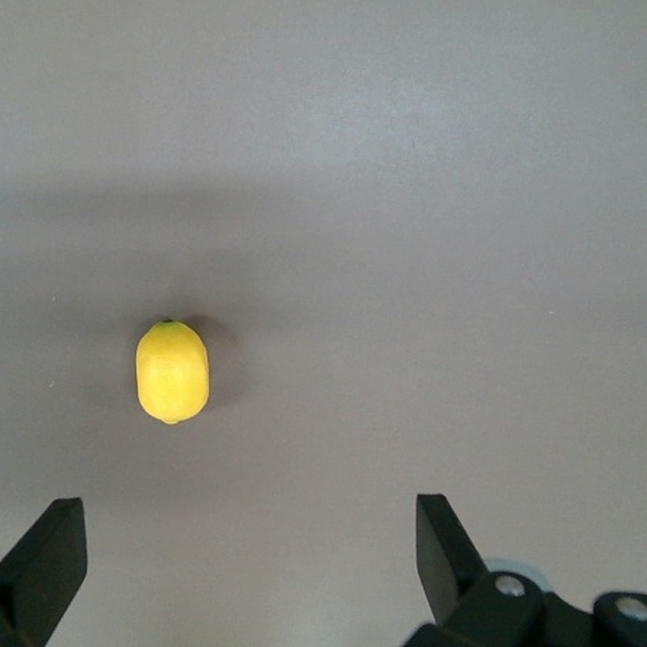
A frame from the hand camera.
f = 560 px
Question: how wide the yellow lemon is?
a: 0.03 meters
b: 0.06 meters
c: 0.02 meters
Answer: b: 0.06 meters

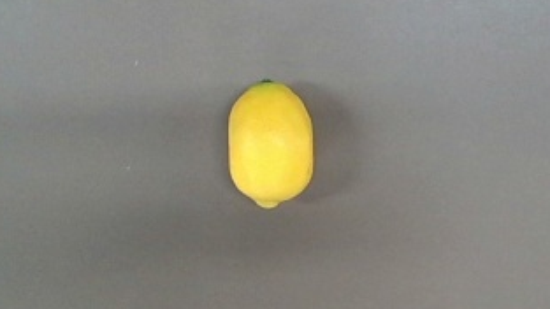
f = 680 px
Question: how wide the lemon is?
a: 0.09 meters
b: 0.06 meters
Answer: b: 0.06 meters

